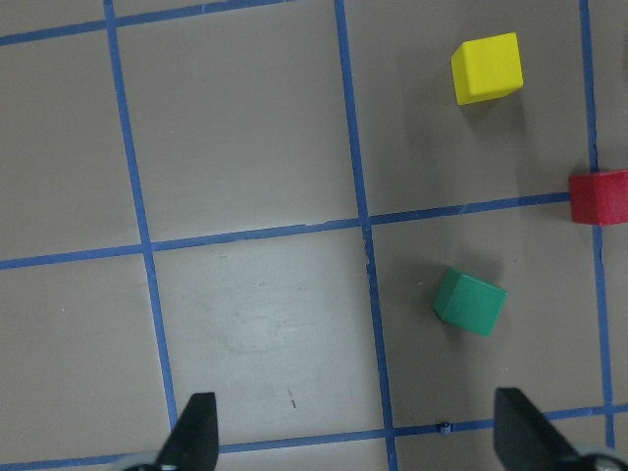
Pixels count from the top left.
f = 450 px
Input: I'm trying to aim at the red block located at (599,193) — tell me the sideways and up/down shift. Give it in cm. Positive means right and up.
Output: +25.3, +7.0
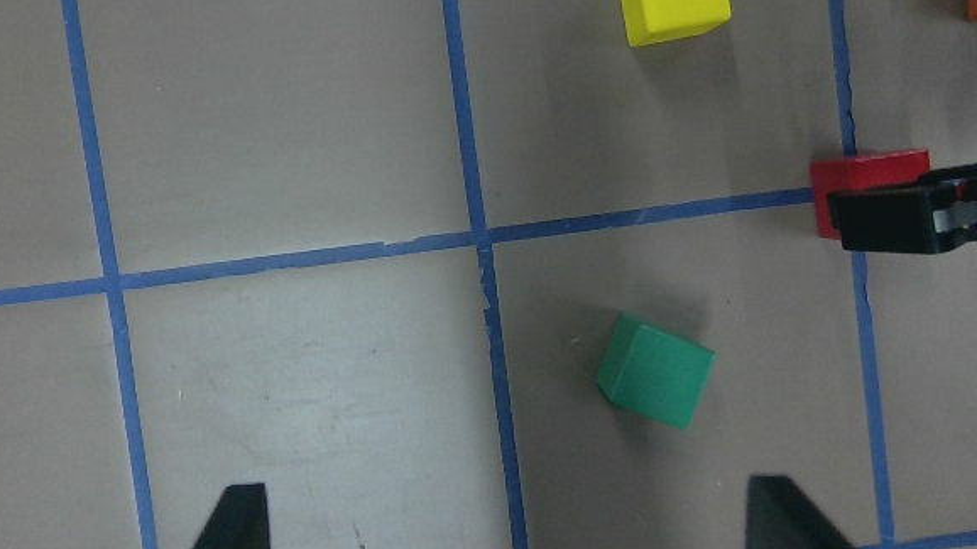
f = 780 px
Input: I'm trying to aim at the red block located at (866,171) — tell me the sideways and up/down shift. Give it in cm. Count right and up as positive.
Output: +23.4, +5.2
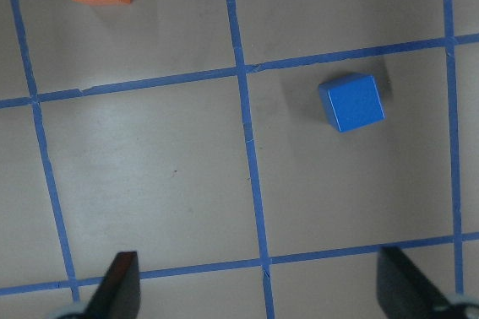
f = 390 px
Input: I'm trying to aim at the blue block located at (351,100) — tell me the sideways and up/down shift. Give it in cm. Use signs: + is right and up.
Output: +11.7, +5.2
